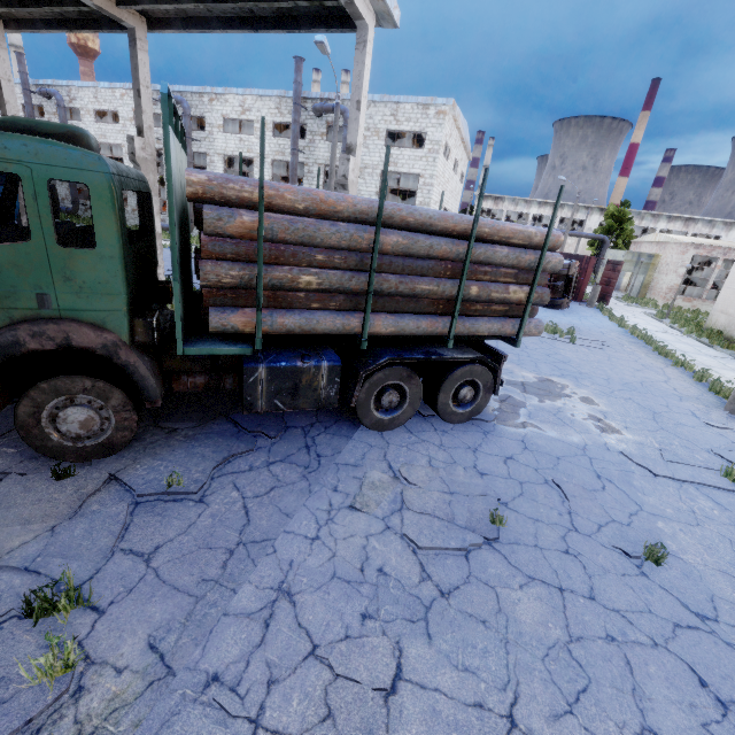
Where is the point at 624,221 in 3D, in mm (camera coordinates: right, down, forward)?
(28898, -16485, 41375)

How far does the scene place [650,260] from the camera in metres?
31.8

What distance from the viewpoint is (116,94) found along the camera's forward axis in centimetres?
3117

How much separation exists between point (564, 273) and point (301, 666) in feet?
73.9

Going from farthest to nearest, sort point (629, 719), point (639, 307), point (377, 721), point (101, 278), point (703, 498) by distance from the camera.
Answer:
1. point (639, 307)
2. point (703, 498)
3. point (101, 278)
4. point (629, 719)
5. point (377, 721)

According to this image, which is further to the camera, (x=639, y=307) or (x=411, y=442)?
(x=639, y=307)

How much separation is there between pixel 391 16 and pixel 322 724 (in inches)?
499

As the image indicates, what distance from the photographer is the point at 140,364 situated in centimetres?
451

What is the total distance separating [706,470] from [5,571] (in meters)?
9.92

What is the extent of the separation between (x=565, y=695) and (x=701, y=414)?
9271mm

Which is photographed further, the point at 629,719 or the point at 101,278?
the point at 101,278

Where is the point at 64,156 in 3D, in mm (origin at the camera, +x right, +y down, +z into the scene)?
(-2966, -2065, 3602)

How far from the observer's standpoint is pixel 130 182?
4.65m

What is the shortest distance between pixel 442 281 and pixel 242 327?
2.94m

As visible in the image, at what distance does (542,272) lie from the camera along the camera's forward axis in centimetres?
636

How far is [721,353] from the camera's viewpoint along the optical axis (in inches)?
629

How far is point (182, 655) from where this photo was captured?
294cm

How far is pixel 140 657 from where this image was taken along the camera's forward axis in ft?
9.48

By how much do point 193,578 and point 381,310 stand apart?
13.1 ft

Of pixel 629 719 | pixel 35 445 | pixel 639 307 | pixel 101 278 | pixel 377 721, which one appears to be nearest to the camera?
pixel 377 721

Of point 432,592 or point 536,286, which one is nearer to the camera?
point 432,592

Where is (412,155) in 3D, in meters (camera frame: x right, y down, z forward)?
(3.15, -14.69, 25.48)

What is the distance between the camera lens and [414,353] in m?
6.23
